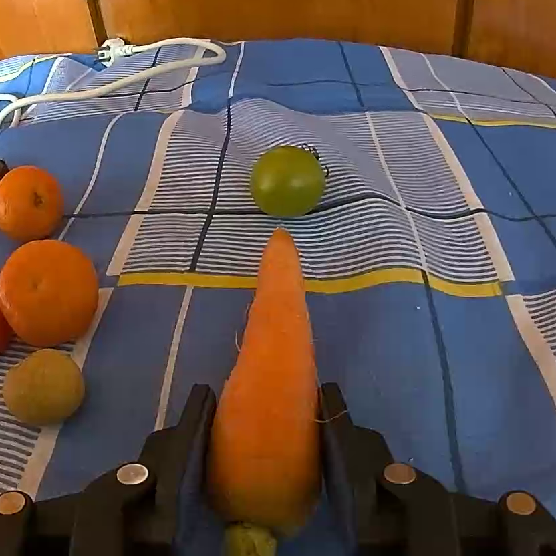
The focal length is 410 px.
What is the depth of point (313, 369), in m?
0.114
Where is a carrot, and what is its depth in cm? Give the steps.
Location: (272, 353)
Opposite edges: (216, 410), (319, 407)
Span in the image = sqrt((319 - 216)^2 + (410 - 407)^2) = 103 px
Actual span: about 2.7 cm
Distance = focal length * actual span / span in the image = 410 * 2.7 / 103 = 10.7 cm
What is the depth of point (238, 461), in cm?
8.9
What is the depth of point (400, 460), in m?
0.106
